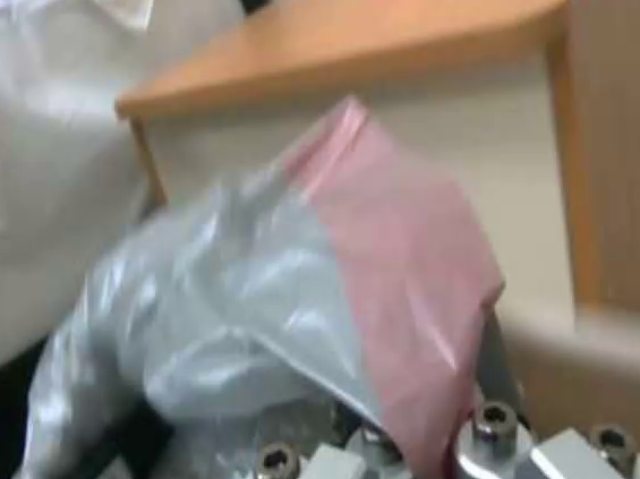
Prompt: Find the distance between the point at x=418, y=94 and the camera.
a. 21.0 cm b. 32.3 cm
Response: b

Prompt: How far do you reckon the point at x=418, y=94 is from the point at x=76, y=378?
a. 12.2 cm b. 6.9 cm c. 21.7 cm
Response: c

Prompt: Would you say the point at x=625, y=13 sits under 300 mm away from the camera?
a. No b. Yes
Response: a

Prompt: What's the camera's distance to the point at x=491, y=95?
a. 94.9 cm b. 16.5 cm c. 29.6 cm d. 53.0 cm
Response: c

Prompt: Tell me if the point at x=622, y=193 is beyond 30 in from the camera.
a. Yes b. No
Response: b

